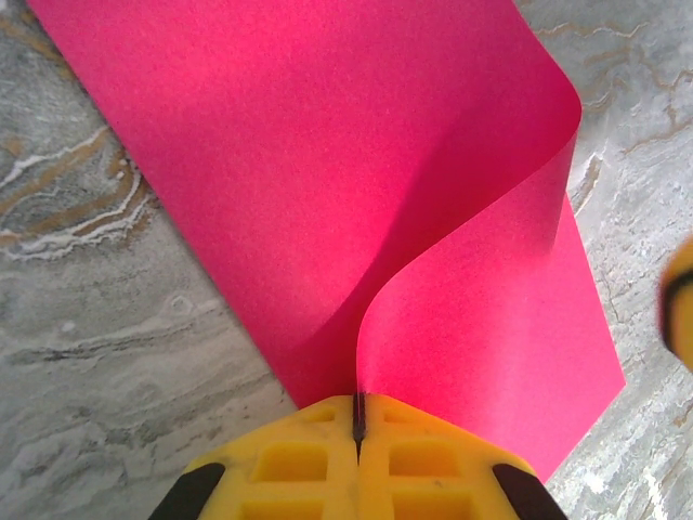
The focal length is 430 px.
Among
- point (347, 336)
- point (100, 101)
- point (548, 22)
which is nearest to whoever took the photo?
point (100, 101)

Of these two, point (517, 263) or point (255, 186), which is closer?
point (255, 186)

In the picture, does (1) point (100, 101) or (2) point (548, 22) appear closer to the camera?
(1) point (100, 101)

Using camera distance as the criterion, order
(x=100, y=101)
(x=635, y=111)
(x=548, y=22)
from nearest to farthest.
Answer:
(x=100, y=101) < (x=548, y=22) < (x=635, y=111)

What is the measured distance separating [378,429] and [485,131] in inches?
2.89

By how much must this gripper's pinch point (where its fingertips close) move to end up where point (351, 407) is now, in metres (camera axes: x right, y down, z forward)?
(-0.001, -0.007, -0.011)

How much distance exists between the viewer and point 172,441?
0.078 metres

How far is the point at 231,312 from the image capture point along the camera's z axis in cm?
8.0

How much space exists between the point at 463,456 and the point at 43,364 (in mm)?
68

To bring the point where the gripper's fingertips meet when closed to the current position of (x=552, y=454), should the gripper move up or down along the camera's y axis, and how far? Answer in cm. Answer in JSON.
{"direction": "down", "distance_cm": 2.6}

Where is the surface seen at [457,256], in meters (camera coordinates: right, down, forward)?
(0.026, -0.001, 0.103)

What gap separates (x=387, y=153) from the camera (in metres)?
0.091

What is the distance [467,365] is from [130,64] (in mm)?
96

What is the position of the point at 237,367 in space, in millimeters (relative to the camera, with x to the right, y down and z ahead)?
(-22, 21, 82)

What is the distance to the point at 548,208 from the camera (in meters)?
0.117

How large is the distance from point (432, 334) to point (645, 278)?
0.315 ft

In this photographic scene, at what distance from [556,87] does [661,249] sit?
0.257 feet

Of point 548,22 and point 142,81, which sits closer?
point 142,81

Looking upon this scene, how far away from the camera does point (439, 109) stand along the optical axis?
0.316 feet

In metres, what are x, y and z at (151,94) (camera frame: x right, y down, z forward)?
(-0.033, -0.027, 0.069)

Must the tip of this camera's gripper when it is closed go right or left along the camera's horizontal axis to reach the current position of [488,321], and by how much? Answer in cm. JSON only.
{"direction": "right", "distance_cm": 3.4}

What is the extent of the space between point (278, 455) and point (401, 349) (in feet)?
0.127

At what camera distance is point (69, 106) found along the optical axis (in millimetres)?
65

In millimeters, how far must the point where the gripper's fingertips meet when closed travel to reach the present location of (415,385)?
17

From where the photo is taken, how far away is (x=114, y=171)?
0.226ft

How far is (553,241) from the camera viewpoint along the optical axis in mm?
120

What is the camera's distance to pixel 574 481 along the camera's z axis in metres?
0.140
